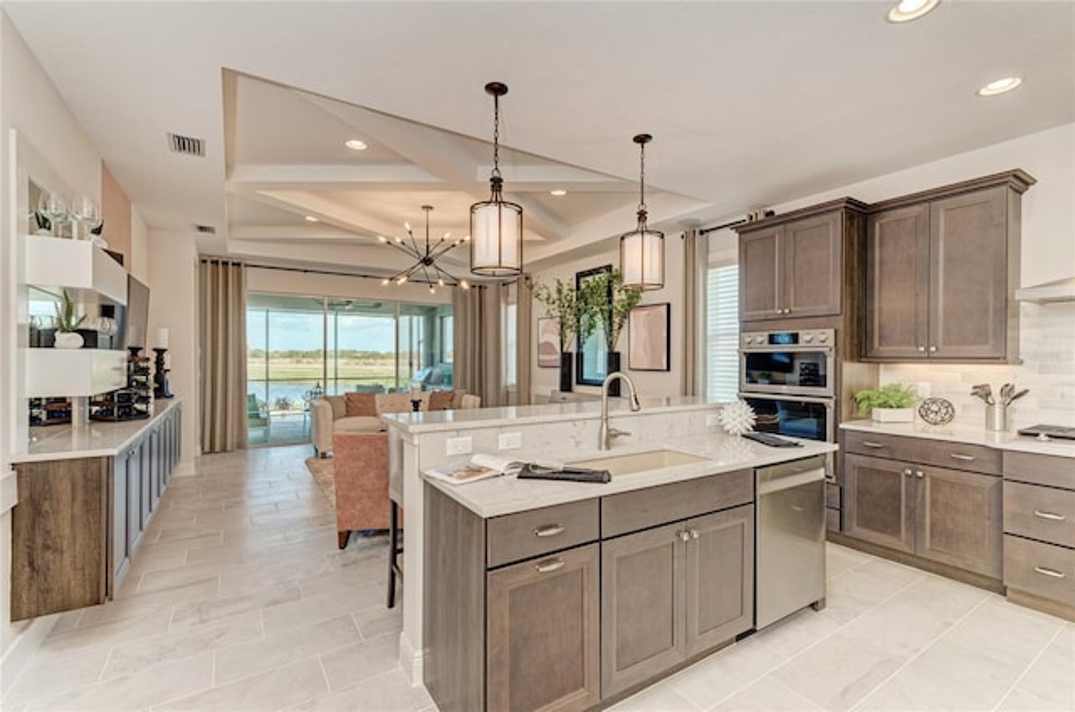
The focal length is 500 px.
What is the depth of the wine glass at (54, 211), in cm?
251.6
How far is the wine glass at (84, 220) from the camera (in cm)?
267.8
